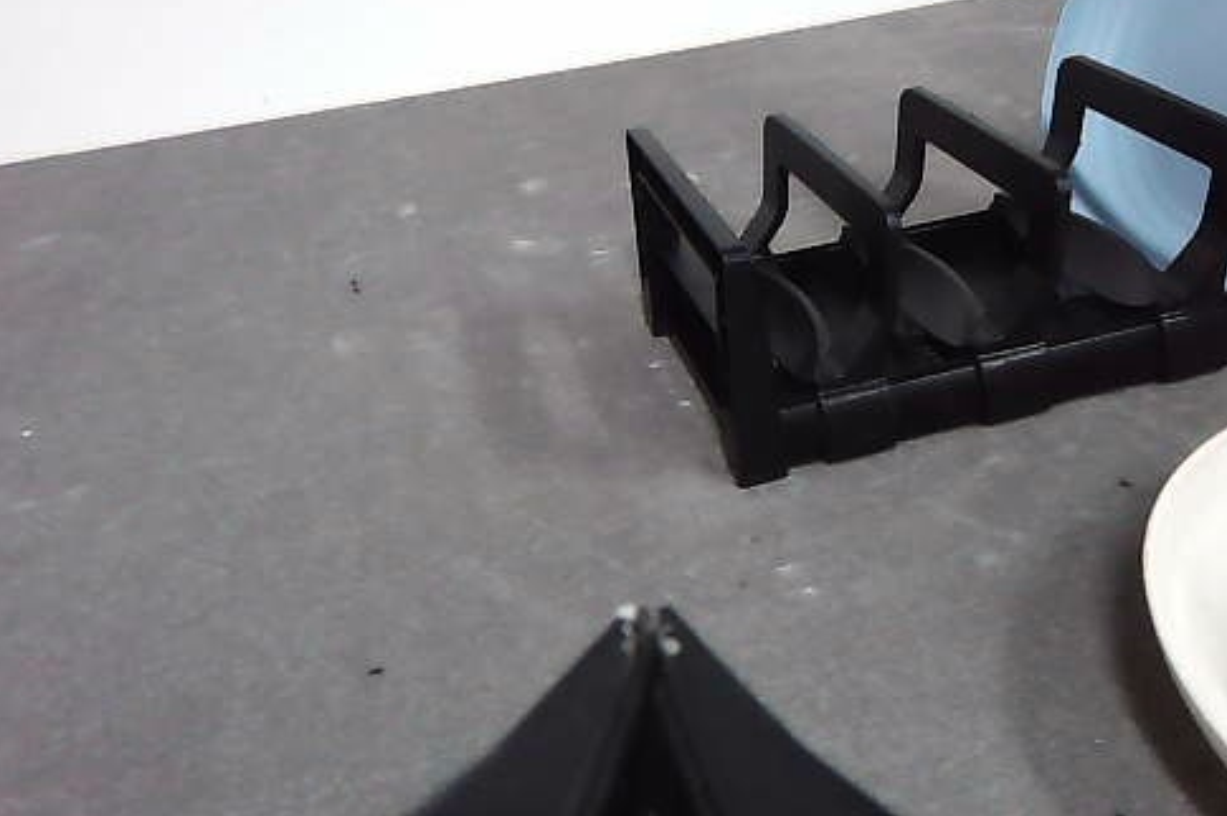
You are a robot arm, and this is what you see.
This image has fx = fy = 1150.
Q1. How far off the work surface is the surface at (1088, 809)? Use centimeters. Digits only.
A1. 0.0

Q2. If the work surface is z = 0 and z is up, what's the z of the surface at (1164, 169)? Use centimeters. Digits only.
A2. 3.5

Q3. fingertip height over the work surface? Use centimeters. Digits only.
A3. 11.9

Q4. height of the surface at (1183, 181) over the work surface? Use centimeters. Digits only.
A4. 3.4

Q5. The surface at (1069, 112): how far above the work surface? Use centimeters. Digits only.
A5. 5.8

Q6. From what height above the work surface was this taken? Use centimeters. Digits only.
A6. 21.3

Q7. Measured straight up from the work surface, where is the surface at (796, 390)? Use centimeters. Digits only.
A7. 1.9

